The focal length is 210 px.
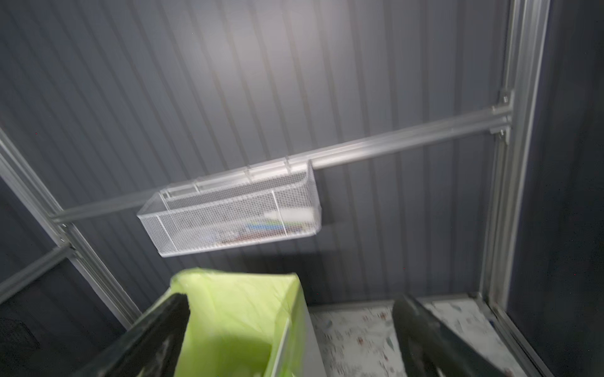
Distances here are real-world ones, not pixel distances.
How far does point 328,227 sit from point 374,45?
39.1 cm

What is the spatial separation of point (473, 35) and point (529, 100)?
14.2 cm

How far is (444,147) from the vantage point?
0.44m

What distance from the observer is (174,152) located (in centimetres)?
52.6

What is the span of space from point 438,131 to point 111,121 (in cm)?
73.6

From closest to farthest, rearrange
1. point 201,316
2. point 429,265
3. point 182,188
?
point 201,316, point 182,188, point 429,265

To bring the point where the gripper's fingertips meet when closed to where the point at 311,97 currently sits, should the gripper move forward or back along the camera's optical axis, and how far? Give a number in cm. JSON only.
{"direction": "forward", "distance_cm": 33.9}

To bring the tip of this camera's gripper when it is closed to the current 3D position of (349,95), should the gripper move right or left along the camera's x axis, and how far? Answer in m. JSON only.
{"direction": "right", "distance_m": 0.118}

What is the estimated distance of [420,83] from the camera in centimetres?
39.9

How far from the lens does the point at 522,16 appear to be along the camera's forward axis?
332mm

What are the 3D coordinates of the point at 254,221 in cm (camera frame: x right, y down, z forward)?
(-8.3, 8.0, 48.1)

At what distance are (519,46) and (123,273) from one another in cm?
117.0

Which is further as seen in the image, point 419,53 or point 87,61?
point 87,61

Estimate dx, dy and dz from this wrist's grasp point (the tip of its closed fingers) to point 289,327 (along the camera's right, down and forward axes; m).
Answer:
(-0.001, 0.140, 0.204)

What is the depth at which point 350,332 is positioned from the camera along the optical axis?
0.57m

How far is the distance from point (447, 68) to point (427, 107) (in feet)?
0.22

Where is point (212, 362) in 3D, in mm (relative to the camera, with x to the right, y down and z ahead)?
(-183, 389, 493)

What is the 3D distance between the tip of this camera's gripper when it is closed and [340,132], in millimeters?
406

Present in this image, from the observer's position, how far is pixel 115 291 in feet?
2.55

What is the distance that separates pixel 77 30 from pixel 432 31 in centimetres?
69.2

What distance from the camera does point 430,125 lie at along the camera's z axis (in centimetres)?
42.2

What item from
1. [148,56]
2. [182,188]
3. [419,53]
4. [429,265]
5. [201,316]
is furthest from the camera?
[429,265]

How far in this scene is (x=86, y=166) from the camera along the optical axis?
1.901 feet

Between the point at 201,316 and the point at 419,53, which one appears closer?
the point at 419,53

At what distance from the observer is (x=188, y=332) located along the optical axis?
17.80 inches

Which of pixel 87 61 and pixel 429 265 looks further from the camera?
pixel 429 265

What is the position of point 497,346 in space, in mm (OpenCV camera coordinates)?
(451, 333, 463)
